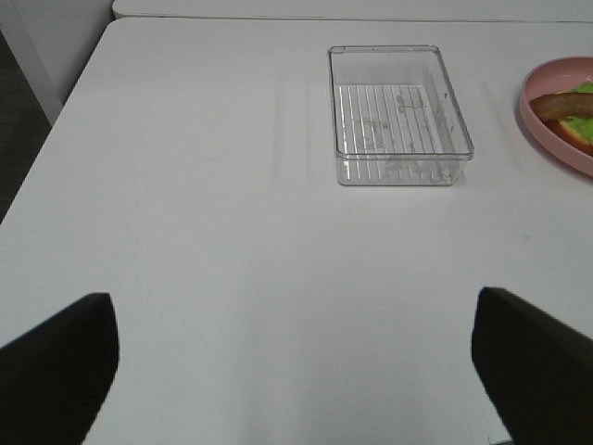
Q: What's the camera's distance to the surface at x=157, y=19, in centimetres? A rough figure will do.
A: Roughly 69 cm
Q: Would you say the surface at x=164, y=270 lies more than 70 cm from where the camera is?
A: No
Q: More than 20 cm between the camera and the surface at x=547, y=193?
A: Yes
